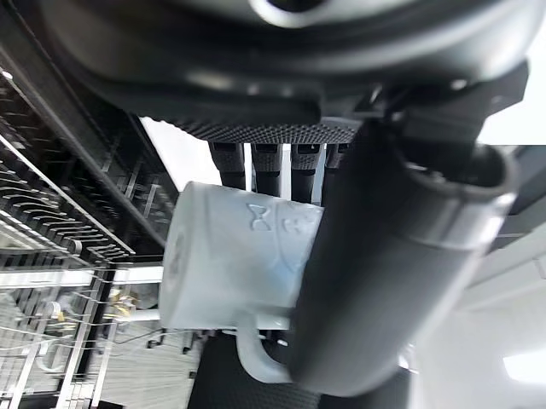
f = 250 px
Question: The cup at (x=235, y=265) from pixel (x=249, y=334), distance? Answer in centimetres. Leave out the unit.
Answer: 2.7

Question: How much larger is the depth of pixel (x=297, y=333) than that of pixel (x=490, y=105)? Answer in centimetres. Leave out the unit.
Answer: 2.4

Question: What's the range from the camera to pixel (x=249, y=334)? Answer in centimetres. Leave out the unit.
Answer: 9.7

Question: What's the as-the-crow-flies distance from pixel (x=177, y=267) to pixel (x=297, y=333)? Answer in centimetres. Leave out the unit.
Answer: 5.4

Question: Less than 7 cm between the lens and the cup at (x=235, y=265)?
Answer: nope

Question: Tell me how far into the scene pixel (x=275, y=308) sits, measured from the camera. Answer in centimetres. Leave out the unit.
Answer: 9.9

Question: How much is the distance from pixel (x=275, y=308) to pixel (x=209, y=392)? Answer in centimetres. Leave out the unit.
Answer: 6.7

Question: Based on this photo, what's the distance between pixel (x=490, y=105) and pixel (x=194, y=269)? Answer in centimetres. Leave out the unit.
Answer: 9.2

